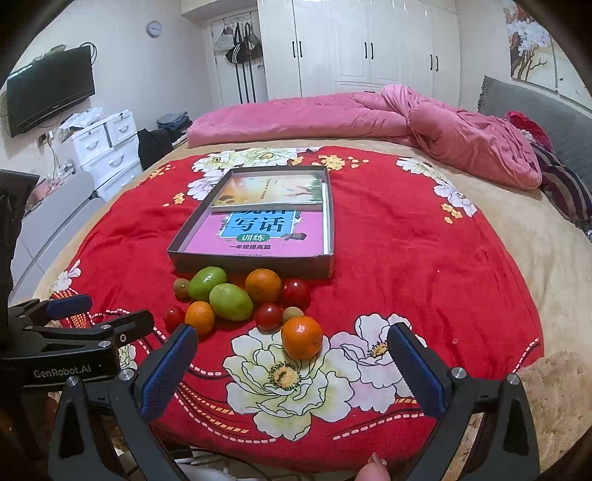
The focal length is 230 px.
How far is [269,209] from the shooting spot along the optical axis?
396 mm

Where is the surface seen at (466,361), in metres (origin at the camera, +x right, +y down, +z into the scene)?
(0.181, 0.107, 0.169)

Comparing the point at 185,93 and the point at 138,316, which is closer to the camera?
the point at 138,316

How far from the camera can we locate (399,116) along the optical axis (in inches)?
27.29

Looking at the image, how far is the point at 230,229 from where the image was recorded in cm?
36.2

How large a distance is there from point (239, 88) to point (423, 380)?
12.397 feet

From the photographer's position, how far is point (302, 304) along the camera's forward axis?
0.251 m

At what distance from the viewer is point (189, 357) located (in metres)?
0.096

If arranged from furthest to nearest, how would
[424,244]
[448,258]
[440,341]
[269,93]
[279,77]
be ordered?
[269,93], [279,77], [424,244], [448,258], [440,341]

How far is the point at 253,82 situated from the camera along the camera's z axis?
2.566 metres

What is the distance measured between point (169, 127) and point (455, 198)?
7.946 ft

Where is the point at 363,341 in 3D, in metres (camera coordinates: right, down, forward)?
(0.069, 0.082, 0.208)

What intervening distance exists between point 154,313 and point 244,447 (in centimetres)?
19.5

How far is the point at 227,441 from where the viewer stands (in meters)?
0.165

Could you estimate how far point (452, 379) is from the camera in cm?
6.0

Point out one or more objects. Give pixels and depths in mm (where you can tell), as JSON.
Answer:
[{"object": "rumpled pink duvet", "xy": [426, 122], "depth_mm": 525}, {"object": "pink book", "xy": [255, 237], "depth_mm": 341}, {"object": "wall television", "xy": [52, 89]}, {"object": "box", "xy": [252, 263], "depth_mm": 274}]

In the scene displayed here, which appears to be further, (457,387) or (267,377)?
(267,377)

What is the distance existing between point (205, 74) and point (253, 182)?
3.411 meters
